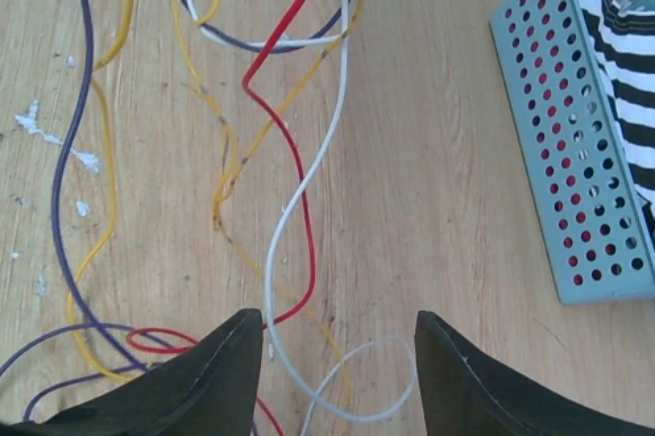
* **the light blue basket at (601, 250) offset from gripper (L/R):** right by 7.3 inches
